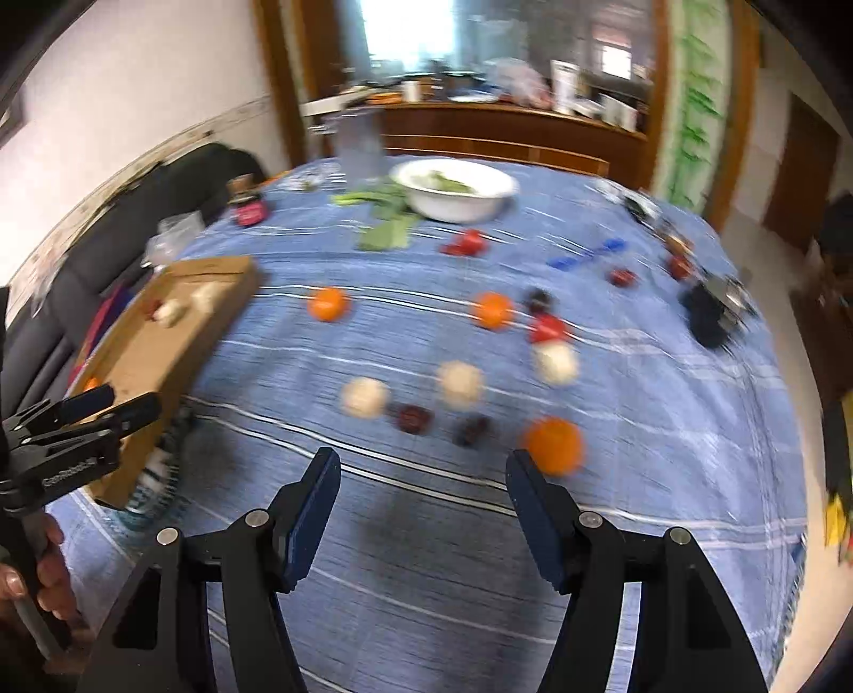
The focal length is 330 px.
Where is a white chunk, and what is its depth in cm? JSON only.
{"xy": [362, 395], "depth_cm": 22.1}
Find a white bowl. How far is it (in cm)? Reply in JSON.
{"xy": [493, 186], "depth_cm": 37.6}
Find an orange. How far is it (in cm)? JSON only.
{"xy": [552, 441], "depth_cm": 17.6}
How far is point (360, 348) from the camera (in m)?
0.266
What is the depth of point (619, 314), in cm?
26.3
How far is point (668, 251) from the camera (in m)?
0.330
